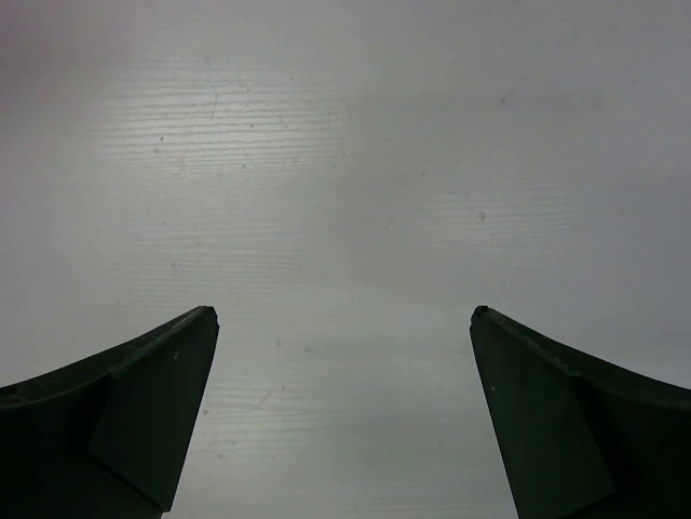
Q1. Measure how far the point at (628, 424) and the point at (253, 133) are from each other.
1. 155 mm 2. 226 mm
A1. 2. 226 mm

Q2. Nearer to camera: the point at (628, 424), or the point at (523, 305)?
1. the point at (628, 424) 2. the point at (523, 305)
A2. 1. the point at (628, 424)

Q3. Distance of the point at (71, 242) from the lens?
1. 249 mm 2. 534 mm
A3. 1. 249 mm

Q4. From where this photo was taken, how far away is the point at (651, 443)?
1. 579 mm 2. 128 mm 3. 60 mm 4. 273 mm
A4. 3. 60 mm

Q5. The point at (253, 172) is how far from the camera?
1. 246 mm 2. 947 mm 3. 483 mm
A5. 1. 246 mm

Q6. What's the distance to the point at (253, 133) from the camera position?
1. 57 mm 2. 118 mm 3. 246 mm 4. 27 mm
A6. 3. 246 mm

